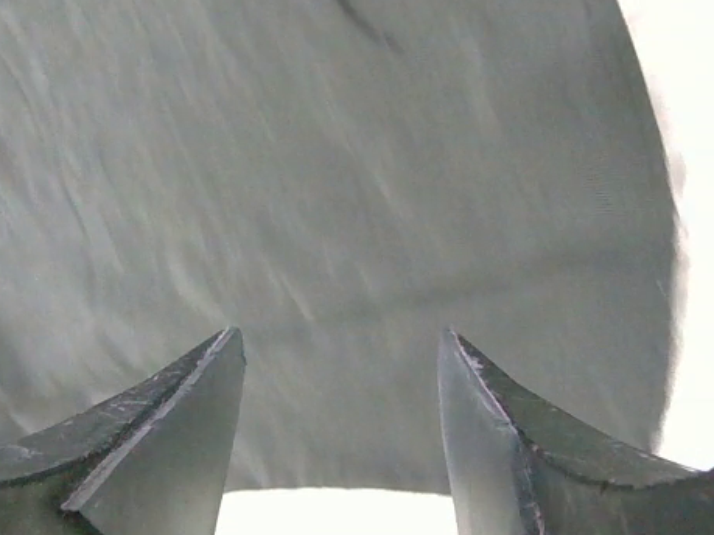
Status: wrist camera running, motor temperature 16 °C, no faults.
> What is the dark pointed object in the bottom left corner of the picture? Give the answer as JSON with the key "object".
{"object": "gripper finger"}
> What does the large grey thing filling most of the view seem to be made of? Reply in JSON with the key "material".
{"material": "fabric"}
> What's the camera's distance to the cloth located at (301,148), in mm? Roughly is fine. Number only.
289
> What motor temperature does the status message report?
The status message reports a motor temperature of 16 °C.
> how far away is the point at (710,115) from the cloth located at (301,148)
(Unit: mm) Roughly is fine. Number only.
169
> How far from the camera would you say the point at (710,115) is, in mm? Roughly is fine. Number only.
195
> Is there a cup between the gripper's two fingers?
No, there is no cup between the gripper's fingers.
